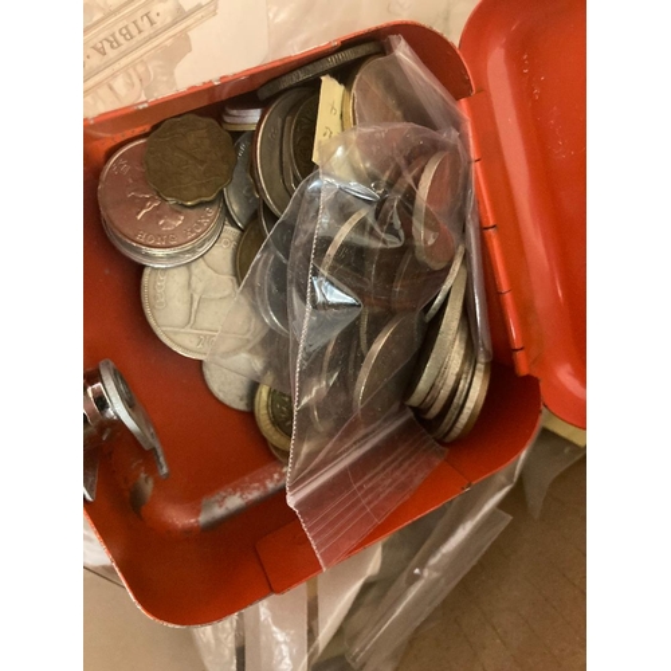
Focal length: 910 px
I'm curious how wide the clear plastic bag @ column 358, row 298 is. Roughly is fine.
0.05 metres.
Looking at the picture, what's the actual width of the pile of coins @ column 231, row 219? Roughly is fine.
0.07 metres.
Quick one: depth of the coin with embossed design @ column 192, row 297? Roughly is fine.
0.22 metres.
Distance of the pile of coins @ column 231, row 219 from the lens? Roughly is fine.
0.22 metres.
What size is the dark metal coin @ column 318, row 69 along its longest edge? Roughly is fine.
0.03 metres.
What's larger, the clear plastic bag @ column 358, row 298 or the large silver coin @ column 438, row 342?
The clear plastic bag.
